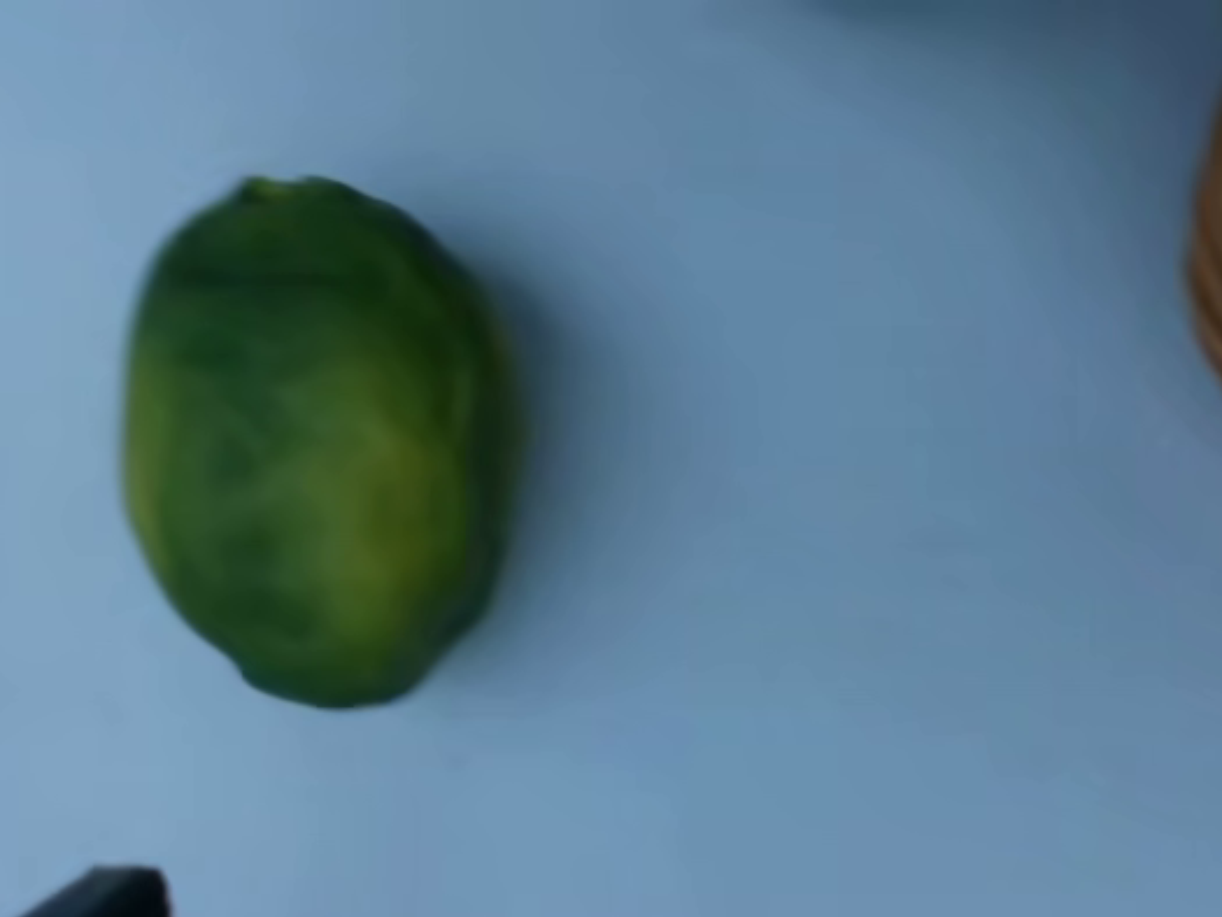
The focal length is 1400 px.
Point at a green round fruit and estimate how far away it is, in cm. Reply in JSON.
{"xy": [324, 424], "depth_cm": 21.3}
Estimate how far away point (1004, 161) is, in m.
0.268
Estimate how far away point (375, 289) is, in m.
0.216
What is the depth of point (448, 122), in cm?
27.1
